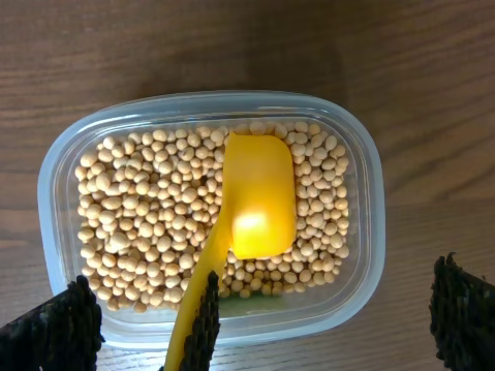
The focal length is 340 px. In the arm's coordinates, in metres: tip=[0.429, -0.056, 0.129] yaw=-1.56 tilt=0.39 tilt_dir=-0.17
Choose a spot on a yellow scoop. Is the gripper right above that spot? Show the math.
Yellow scoop: pixel (254, 225)
Where the gripper would land: (245, 253)
Gap right in the picture ≈ 0.004 m
Gap up in the picture ≈ 0.013 m
Picture right, in the arm's axes = (cos(yaw), sin(yaw)) = (cos(-1.56), sin(-1.56)) = (0.011, -1.000)
Picture up, in the arm's axes = (-sin(yaw), cos(yaw)) = (1.000, 0.011)
Move = gap right * picture right + gap up * picture up = 0.004 * (0.011, -1.000) + 0.013 * (1.000, 0.011) = (0.013, -0.004) m
Goal = tip + move = (0.429, -0.056) + (0.013, -0.004) = (0.442, -0.060) m
Distance to move = sqrt(0.013^2 + (-0.004)^2) = 0.014 m
Lined up (within 0.02 m)? 0.014 < 0.02, so yes
